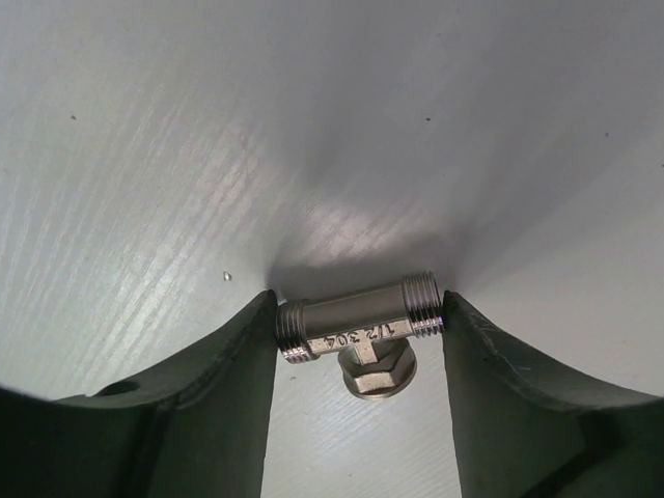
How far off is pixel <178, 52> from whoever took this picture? ~10.7 cm.
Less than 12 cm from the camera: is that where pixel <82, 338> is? No.
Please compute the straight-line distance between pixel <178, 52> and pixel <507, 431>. ~10.7 cm.
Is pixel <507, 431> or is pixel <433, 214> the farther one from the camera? Pixel <433, 214>.
